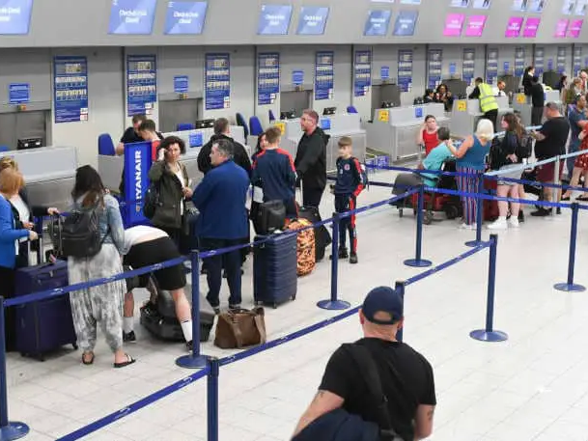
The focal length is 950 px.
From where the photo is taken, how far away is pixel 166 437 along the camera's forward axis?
5.38 metres

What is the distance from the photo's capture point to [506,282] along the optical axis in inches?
363

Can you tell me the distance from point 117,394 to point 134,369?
19.9 inches

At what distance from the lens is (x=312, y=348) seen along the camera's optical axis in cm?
705

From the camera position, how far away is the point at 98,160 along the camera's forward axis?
40.5 ft

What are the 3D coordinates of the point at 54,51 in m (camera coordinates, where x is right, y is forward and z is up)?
(-3.18, 12.44, 2.25)

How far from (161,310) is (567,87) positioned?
2013cm

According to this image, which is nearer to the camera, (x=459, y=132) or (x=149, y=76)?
(x=149, y=76)

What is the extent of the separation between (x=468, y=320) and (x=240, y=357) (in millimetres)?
3704

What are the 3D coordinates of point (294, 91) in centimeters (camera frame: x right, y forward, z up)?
(0, 1708, 233)

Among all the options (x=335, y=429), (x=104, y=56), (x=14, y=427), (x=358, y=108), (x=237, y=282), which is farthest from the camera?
(x=358, y=108)

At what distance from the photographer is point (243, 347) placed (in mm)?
7010

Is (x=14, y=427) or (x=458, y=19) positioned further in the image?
(x=458, y=19)

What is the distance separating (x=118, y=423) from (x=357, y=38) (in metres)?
12.5

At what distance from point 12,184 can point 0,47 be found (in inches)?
204

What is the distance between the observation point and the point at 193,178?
40.4ft

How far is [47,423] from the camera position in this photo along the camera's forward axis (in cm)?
558

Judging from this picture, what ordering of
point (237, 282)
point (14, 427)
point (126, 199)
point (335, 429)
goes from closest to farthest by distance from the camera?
point (335, 429) < point (14, 427) < point (237, 282) < point (126, 199)

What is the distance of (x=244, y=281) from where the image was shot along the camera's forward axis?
9.08m

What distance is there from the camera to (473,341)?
735 centimetres

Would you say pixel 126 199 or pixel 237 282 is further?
pixel 126 199

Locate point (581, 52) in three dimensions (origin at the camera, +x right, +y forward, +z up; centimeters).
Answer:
(919, 3070, 537)

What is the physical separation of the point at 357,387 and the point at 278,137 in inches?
226
